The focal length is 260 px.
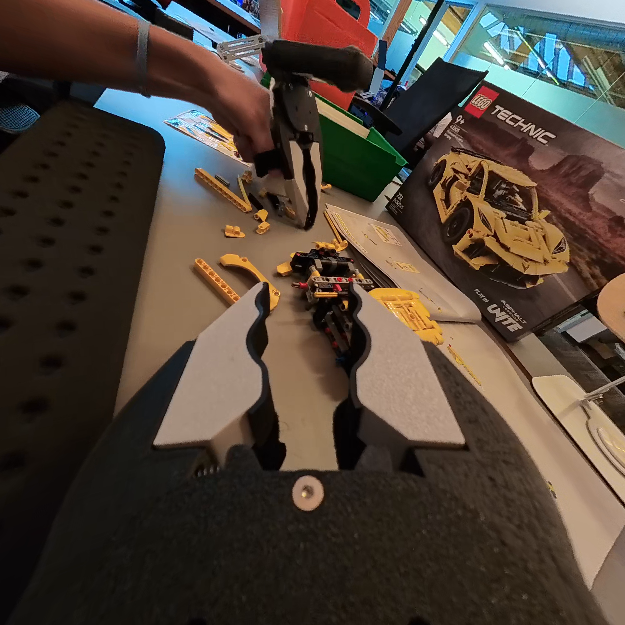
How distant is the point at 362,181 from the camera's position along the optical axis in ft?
1.829

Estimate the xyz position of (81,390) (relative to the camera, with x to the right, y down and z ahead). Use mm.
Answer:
(-111, 38, 126)

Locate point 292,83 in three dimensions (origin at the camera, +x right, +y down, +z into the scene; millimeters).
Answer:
(-23, -261, 298)

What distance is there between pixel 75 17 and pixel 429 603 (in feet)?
1.511

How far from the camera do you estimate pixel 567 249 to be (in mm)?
378

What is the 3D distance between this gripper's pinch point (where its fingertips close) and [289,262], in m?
0.147

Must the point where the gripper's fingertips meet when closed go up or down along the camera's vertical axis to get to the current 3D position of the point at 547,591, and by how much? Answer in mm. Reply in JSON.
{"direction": "down", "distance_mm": 56}

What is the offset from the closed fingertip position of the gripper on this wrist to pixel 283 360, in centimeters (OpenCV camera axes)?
(-2.3, 5.4, 6.0)

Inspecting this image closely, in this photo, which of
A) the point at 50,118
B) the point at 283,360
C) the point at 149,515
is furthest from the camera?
the point at 50,118

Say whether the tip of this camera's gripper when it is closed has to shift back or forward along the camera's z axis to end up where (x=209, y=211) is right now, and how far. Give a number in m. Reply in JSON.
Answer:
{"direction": "forward", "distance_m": 0.145}

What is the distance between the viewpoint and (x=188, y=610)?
0.037 m

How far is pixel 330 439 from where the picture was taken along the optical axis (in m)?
0.187

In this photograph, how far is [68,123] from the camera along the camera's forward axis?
0.815 ft

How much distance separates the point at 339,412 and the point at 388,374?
137 mm

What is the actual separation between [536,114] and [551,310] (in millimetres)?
303

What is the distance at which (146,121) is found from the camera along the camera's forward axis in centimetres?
36.3

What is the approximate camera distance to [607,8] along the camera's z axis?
9.589ft

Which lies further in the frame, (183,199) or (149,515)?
(183,199)

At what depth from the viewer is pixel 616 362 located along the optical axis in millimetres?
2676

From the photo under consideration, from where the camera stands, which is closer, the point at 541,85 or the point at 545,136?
the point at 545,136

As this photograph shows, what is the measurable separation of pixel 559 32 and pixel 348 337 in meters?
5.802

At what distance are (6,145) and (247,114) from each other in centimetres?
25.2

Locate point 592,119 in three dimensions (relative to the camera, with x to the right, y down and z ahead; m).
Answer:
(3.231, -2.226, 3.021)

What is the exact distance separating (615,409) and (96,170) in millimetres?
3594

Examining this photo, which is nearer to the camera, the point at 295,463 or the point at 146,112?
the point at 295,463

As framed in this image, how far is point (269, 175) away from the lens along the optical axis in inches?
13.66

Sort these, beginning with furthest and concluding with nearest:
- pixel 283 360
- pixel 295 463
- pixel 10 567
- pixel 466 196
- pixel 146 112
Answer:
pixel 466 196
pixel 146 112
pixel 283 360
pixel 295 463
pixel 10 567
